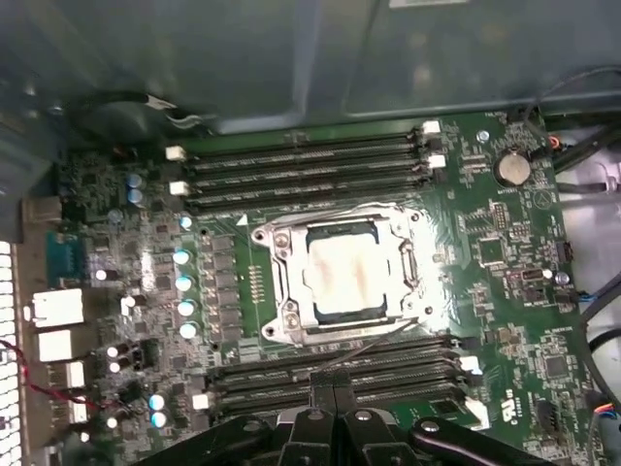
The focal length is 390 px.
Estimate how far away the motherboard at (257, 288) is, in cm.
22.6
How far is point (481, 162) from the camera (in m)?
0.24
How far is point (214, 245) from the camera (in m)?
0.22
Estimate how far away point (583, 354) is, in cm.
22.9
